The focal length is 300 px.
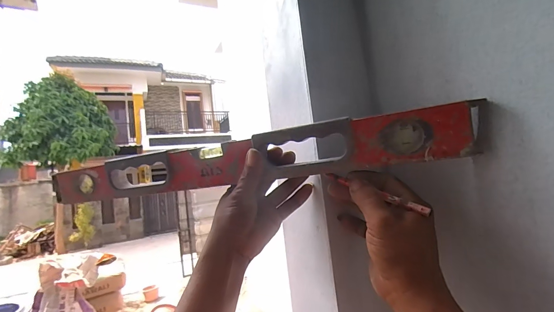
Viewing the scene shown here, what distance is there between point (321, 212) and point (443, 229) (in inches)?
5.27

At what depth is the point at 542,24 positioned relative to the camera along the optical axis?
0.244 metres

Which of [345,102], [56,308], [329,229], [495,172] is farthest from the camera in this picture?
[56,308]

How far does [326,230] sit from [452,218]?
0.135 metres

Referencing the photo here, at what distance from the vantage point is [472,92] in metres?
0.297

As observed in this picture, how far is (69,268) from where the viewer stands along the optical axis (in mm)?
1461

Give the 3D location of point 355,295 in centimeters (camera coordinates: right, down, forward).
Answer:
(9.6, 17.0, 36.5)

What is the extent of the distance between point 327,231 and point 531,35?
264 millimetres

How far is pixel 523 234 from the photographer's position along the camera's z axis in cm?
26.4

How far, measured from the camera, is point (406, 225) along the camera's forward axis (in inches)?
10.44

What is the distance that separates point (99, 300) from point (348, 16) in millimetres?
1948

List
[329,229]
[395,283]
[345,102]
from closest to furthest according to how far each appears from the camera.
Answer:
[395,283] → [329,229] → [345,102]

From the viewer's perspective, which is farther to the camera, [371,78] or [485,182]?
[371,78]

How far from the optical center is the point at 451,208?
324mm

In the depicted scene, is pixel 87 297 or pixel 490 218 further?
pixel 87 297

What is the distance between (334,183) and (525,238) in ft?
0.579

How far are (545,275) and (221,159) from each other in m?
0.334

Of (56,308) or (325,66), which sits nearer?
(325,66)

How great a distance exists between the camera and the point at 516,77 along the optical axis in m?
0.263

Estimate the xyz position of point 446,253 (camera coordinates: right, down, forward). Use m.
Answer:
(0.187, 0.107, 0.331)

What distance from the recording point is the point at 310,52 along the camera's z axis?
14.86 inches

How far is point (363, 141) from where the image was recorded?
31.2 cm

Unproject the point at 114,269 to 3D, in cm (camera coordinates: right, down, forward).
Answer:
(-106.2, 74.1, 195.6)
